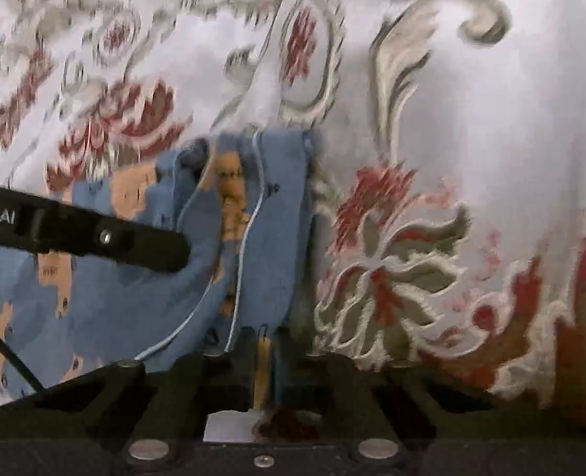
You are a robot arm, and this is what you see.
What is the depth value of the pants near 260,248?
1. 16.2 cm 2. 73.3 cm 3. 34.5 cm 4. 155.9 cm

1.

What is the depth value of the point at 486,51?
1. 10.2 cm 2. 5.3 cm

1.

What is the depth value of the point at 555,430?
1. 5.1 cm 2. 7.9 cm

1.

